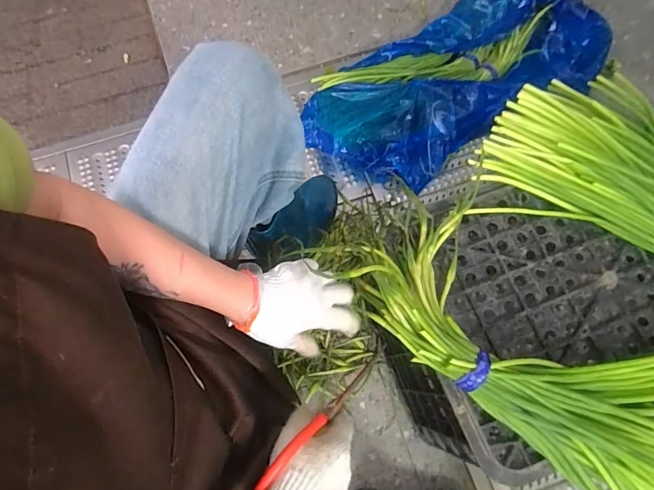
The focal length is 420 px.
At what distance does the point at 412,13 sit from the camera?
1.009 meters

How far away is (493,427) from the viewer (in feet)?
1.616

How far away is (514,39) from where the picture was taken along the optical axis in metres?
0.919

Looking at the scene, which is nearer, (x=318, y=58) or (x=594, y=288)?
(x=594, y=288)

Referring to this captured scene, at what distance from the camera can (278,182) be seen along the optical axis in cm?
47.2

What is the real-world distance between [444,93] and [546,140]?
1.015ft

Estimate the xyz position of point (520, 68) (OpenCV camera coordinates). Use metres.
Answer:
(0.397, -0.366, 0.910)

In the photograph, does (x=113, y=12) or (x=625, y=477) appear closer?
(x=625, y=477)

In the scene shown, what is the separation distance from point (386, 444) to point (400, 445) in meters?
0.024

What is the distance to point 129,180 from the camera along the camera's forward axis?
0.402 m

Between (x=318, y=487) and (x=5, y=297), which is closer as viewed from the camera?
(x=5, y=297)

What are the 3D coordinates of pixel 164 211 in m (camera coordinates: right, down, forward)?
(-0.162, -0.033, 0.404)

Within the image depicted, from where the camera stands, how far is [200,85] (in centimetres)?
39.2

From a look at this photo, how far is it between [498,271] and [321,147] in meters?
0.467

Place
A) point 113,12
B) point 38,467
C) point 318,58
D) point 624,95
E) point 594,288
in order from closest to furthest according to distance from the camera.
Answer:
point 38,467 < point 594,288 < point 624,95 < point 318,58 < point 113,12

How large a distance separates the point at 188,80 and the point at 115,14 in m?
0.949

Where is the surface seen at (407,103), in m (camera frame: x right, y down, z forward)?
(0.152, -0.276, 0.836)

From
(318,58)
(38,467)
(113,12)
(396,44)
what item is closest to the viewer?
(38,467)

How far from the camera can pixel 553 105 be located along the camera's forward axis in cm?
61.0

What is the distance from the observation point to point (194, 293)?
1.262ft

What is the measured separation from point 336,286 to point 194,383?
185 mm

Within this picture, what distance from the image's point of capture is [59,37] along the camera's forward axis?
1058mm

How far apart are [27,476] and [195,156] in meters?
0.300
